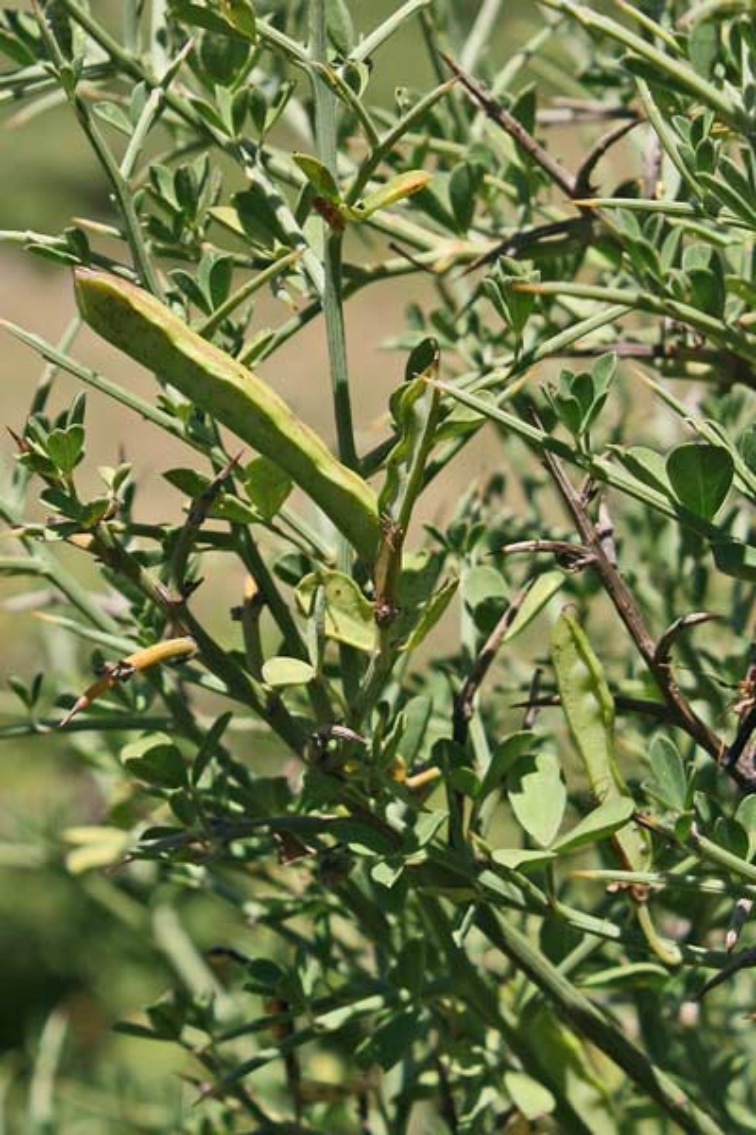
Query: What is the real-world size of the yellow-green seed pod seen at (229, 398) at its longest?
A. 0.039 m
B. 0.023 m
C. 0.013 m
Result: A
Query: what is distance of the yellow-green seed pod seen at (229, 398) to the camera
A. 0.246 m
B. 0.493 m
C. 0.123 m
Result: A
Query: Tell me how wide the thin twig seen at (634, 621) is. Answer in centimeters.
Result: 0.2 cm.
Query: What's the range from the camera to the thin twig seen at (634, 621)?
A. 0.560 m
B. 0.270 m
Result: B
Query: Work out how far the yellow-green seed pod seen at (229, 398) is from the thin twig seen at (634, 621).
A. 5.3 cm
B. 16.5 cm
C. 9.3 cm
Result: A
